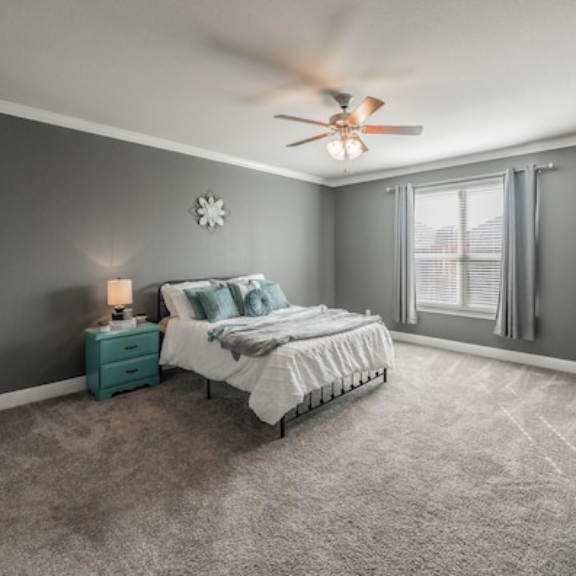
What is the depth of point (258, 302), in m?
4.13
